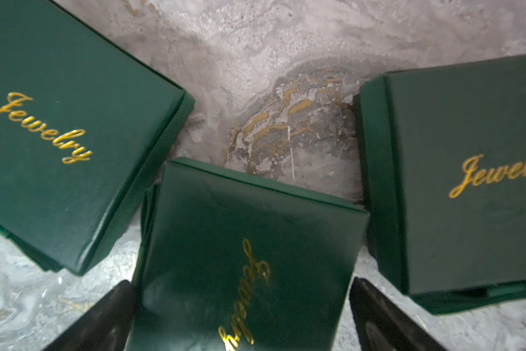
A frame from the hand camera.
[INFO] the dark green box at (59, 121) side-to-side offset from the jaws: 7.6 cm left.
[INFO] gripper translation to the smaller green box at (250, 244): 0.1 cm right, 2.4 cm up and 0.1 cm forward.
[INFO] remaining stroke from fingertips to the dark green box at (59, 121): 2.5 cm.
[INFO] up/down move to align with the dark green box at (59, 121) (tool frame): 6.1 cm up.
